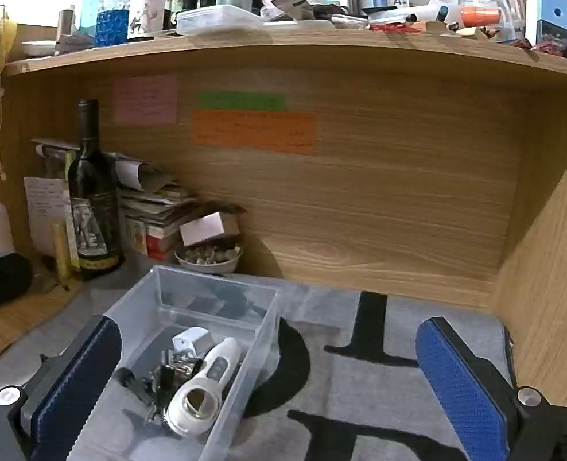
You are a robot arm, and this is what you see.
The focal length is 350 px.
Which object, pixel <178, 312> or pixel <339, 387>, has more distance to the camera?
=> pixel <178, 312>
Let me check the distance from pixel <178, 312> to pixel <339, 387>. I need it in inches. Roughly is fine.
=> 9
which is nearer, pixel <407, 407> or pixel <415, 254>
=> pixel <407, 407>
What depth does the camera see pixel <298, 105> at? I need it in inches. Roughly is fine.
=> 20
